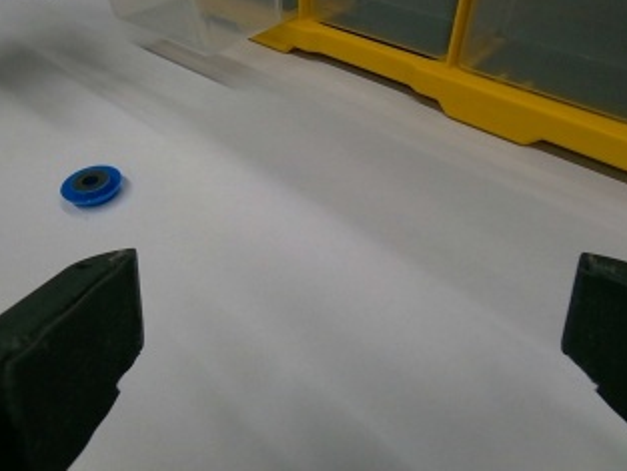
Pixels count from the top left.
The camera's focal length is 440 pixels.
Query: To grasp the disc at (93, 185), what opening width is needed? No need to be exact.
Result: It's about 3 centimeters across.
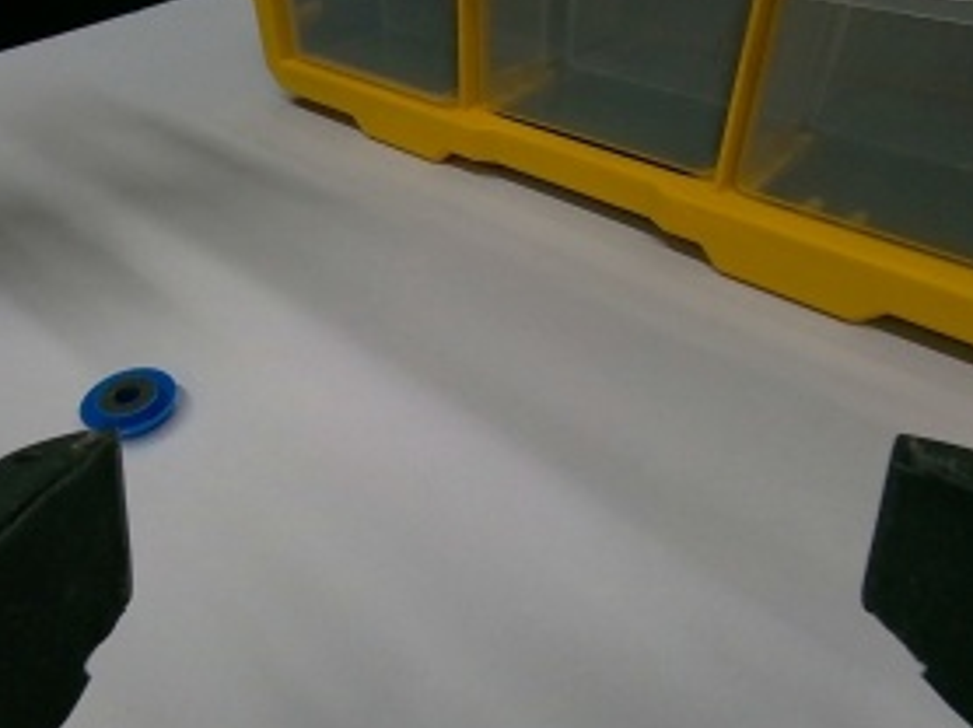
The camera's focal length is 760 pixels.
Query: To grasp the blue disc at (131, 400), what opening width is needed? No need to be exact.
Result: It's about 3 centimeters across.
